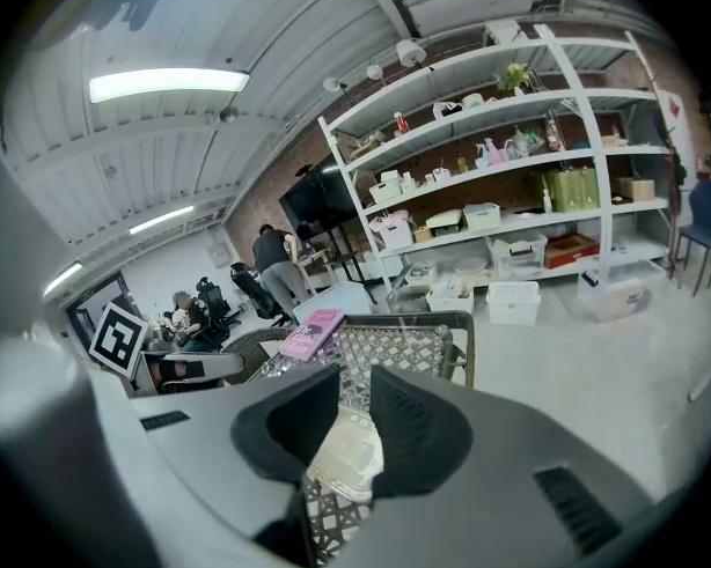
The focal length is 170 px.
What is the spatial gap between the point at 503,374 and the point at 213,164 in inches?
164.84

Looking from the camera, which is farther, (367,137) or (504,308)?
(367,137)

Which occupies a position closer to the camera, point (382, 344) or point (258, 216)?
point (382, 344)

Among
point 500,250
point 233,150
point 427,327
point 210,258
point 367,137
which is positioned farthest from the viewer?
point 210,258

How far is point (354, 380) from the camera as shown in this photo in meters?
0.39

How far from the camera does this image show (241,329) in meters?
3.16

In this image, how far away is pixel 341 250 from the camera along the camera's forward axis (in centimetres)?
259.1

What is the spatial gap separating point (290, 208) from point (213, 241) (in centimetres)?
346.0

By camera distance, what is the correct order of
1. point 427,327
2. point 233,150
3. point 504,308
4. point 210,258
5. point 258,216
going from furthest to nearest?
point 210,258
point 258,216
point 233,150
point 504,308
point 427,327

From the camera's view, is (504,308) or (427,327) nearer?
(427,327)

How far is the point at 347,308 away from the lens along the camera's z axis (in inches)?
59.67

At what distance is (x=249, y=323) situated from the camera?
327.3 cm

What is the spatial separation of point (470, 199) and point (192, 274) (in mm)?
5679

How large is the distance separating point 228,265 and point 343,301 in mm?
4427

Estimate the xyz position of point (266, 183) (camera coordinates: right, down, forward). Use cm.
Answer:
(-158.0, -179.5, 265.9)

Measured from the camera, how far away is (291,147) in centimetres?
211.2

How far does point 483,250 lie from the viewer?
1.59m

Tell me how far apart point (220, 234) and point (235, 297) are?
183.9 centimetres

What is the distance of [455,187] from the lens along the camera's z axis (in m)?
1.48

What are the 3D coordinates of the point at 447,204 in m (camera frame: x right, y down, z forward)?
(0.957, -0.827, 1.599)

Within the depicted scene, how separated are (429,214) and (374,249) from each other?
2.542 ft

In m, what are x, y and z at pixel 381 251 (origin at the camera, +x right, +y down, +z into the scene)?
(0.247, -0.307, 1.626)

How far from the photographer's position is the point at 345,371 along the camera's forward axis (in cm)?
42.4
